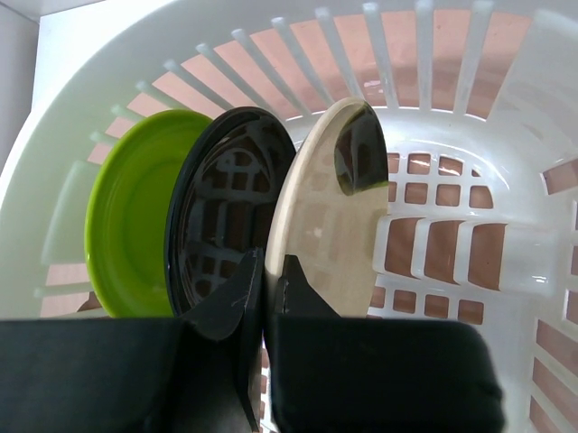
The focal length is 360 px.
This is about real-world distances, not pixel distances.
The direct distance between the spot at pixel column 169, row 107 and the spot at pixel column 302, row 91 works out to 86 mm.
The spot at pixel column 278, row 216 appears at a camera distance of 119 mm.
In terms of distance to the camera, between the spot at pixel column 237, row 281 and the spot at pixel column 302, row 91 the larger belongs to the spot at pixel column 302, row 91.
